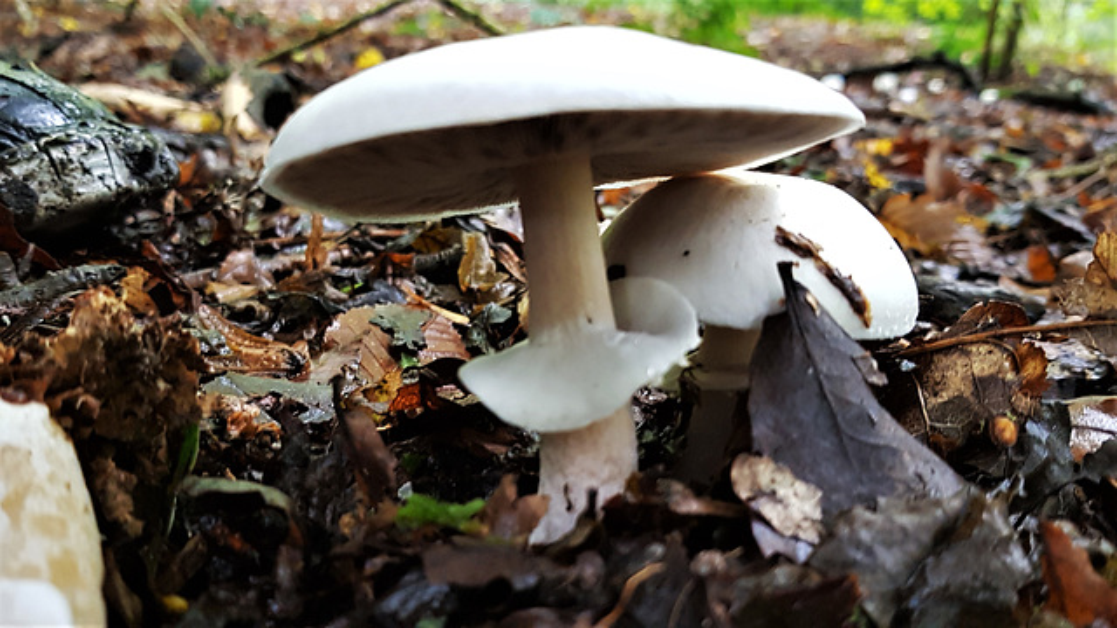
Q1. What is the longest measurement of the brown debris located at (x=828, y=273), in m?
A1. 0.025 meters

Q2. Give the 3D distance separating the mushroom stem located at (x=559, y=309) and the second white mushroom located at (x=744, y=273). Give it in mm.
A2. 36 millimeters

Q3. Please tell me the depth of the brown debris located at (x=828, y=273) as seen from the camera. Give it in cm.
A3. 22.6 centimeters

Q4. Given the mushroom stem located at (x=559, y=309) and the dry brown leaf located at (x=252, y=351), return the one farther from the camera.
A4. the dry brown leaf

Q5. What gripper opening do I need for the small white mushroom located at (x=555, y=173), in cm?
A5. 10.8 centimeters

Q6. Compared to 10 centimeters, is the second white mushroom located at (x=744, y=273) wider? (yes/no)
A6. no

